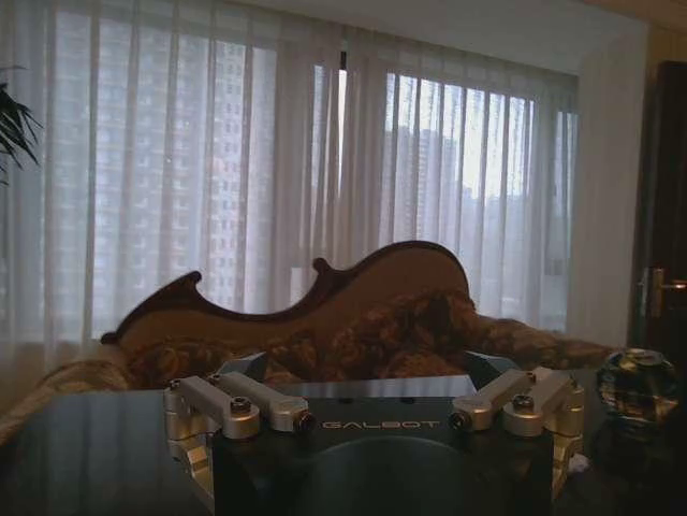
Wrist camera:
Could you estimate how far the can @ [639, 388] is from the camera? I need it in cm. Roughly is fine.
Approximately 58 centimeters.

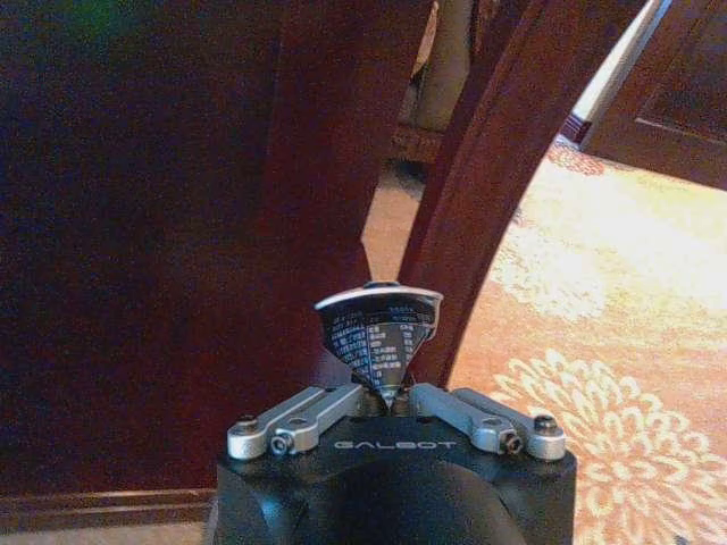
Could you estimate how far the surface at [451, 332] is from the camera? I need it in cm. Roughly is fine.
Approximately 41 centimeters.

